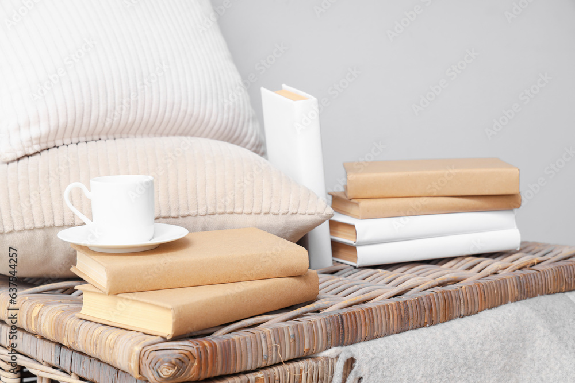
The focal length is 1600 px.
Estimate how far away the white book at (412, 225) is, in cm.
187.8
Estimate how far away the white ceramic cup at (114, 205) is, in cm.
167.1
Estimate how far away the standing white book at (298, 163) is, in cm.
189.0
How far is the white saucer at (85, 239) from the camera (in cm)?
167.3
